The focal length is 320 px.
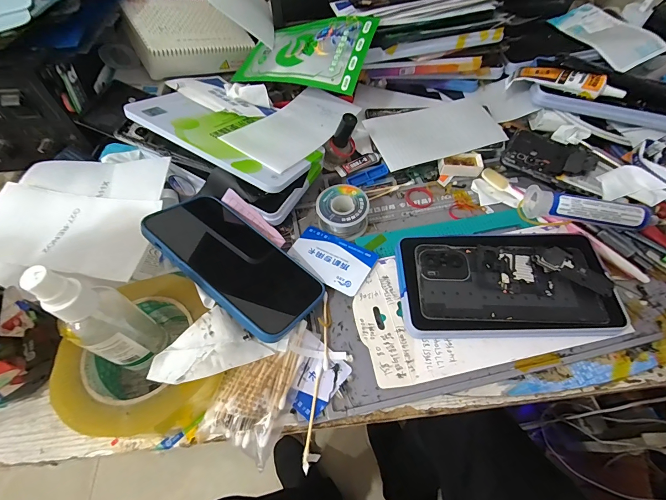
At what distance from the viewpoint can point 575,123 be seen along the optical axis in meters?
0.392

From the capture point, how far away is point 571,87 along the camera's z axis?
382 mm

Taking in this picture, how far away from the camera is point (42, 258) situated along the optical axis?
0.294m

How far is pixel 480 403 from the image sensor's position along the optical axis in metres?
0.265

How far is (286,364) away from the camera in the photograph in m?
0.266

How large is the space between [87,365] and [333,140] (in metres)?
0.308

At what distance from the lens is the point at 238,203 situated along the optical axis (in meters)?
0.331

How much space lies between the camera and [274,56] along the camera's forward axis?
0.400m

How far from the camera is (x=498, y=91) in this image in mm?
441

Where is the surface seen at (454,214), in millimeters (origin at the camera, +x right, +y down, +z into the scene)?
(138, -40, 365)

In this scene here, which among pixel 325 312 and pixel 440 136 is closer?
pixel 325 312

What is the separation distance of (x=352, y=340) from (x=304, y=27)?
0.389 m

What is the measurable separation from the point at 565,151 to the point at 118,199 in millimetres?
497

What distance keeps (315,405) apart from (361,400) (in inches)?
1.48

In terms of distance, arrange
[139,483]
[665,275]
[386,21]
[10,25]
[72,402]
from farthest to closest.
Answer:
1. [139,483]
2. [386,21]
3. [665,275]
4. [10,25]
5. [72,402]

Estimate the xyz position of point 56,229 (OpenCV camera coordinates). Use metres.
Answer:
(-0.268, -0.020, 0.313)

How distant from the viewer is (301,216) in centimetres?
36.6

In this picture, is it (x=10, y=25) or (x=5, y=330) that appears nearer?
(x=5, y=330)

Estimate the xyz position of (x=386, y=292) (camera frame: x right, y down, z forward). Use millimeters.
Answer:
(51, 40, 305)

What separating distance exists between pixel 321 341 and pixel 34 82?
0.376m

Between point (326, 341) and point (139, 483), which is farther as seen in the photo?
point (139, 483)

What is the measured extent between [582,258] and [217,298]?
13.20 inches

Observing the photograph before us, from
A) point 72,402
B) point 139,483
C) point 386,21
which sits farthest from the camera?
point 139,483
